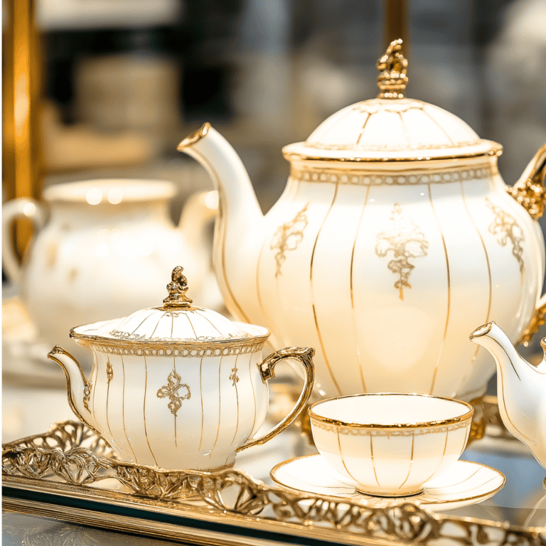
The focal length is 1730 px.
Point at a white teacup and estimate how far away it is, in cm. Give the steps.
Pixel: (390, 439)
Endpoints: (313, 436), (466, 439)
Size in the image = √((466 - 313)² + (439 - 436)²) = 153 px
Real size ≈ 8.5 cm
Distance from the camera = focal length · real size / size in the image = 1730 · 8.5 / 153 = 96.1 cm
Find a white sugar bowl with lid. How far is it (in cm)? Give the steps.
Pixel: (177, 383)
Endpoints: (48, 357), (310, 392)
Size in the image = √((310 - 48)² + (392 - 357)²) = 264 px
Real size ≈ 15.2 cm
Distance from the camera = focal length · real size / size in the image = 1730 · 15.2 / 264 = 99.6 cm
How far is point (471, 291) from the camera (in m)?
1.072
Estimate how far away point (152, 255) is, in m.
1.310
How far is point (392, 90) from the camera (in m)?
1.130
